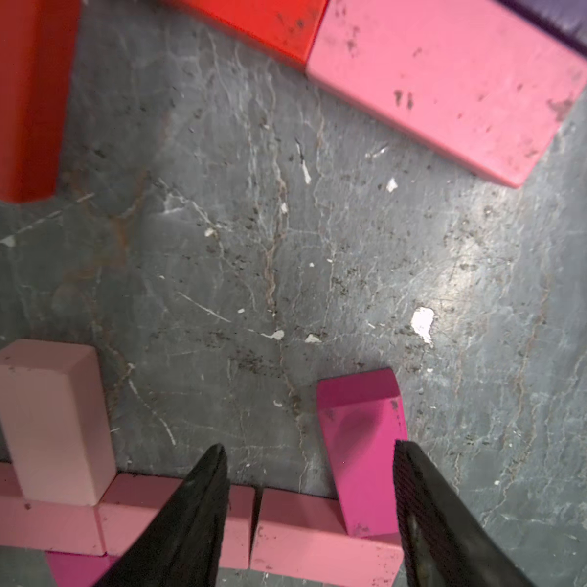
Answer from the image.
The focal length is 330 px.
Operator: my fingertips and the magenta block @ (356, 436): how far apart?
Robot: ~0.022 meters
